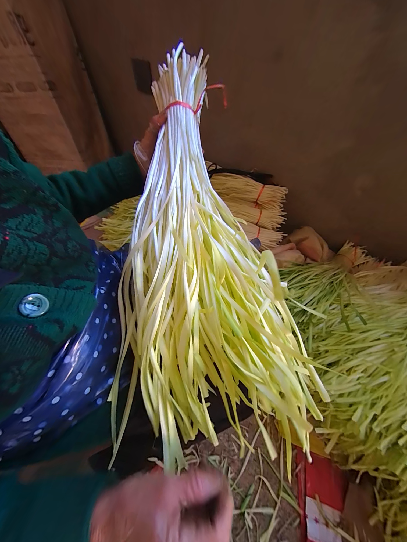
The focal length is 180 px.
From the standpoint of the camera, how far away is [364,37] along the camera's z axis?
415 millimetres

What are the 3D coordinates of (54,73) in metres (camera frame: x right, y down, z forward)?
(-0.567, -0.754, 0.678)

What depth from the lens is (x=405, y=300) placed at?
467 millimetres

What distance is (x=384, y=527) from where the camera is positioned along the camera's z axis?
0.37m

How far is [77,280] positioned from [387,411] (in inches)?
23.14

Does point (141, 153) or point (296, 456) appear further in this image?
point (296, 456)

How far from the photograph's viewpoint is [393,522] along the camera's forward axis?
1.214 ft

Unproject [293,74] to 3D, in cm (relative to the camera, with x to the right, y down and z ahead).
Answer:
(25.9, -56.7, 51.3)

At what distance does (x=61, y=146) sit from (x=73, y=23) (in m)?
0.45

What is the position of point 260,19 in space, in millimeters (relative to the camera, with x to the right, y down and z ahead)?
(146, -642, 452)

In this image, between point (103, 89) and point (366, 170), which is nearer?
point (366, 170)

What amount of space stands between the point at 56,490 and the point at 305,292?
593 millimetres

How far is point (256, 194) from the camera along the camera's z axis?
0.73 meters

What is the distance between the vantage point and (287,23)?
436mm

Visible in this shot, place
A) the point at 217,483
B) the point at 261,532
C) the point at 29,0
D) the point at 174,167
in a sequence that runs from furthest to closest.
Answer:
the point at 29,0
the point at 261,532
the point at 174,167
the point at 217,483

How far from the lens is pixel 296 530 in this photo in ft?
1.28

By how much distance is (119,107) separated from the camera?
0.76 metres

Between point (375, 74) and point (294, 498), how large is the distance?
1124 millimetres

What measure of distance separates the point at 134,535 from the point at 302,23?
910mm

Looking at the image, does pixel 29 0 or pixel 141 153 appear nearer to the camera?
pixel 141 153

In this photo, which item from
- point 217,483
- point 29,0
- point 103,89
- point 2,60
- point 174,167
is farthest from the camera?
point 103,89

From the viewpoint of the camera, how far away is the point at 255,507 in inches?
15.87

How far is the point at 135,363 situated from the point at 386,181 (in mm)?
888
